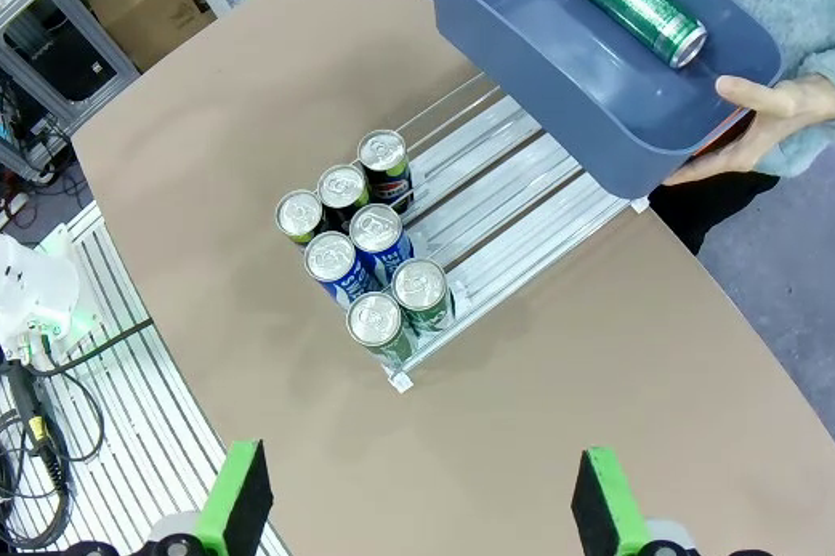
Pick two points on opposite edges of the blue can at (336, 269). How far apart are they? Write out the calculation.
Physical size ≈ 4.4 cm
Opposite edges: (320, 281), (357, 256)
Apparent size = √((357 - 320)² + (281 - 256)²) = 45 px
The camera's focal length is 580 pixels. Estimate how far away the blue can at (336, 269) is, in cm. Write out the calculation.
Depth = focal length × physical size / apparent size = 580 × 4.4 / 45 = 56.7 cm
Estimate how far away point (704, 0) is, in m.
0.42
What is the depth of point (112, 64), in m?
1.70
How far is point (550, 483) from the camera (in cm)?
60.9
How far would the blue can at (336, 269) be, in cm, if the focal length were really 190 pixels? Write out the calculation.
Depth = focal length × physical size / apparent size = 190 × 4.4 / 45 = 18.6 cm
